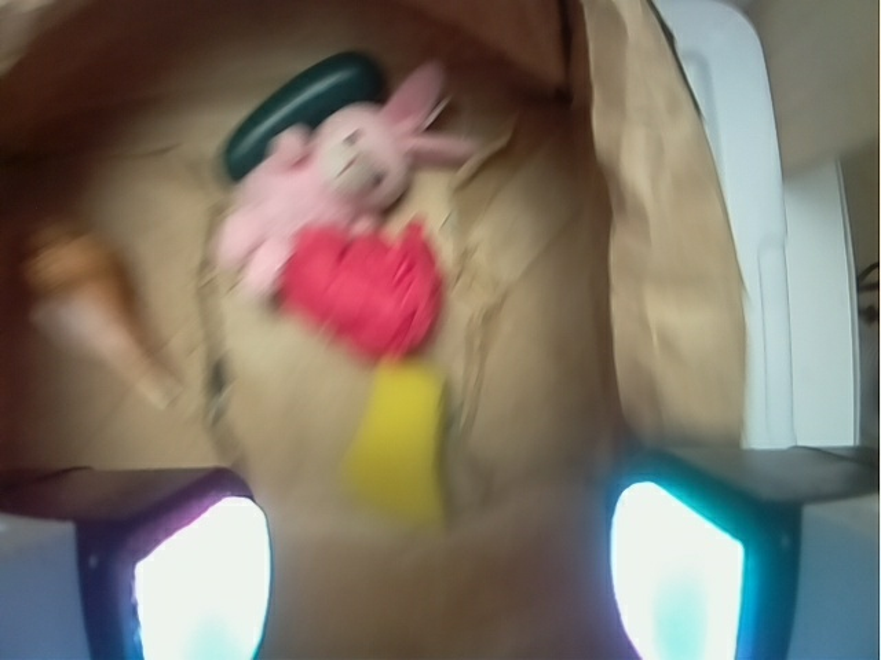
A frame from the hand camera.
**What does the red cloth near (366, 289) measure across?**
approximately 5.5 cm

**What does the sponge near (399, 437) measure across?**
approximately 3.2 cm

**Along whichever side is longest, how long is the sponge near (399, 437)?**
approximately 5.6 cm

**Range to the sponge near (399, 437)?**
approximately 16.4 cm

**What's the camera's distance to the bunny near (343, 167)?**
approximately 15.8 cm

